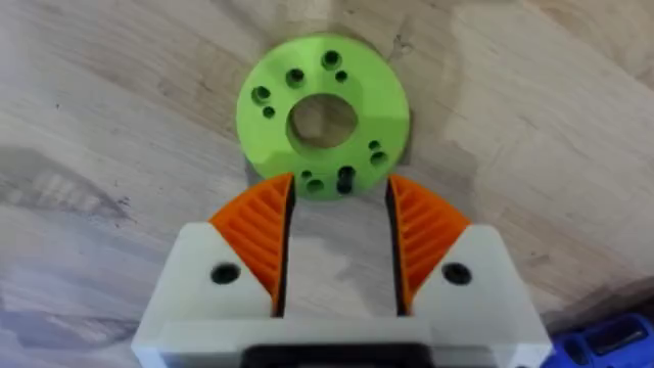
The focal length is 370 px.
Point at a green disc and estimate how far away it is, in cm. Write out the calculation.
Position in the image: (323, 64)
Opposite edges: (248, 75), (400, 155)
Size in the image = √((400 − 248)² + (155 − 75)²) = 172 px
Real size ≈ 9.0 cm
Distance = focal length × real size / size in the image = 370 × 9.0 / 172 = 19.4 cm
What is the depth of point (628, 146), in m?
0.222
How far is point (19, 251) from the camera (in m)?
0.266
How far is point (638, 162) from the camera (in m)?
0.227
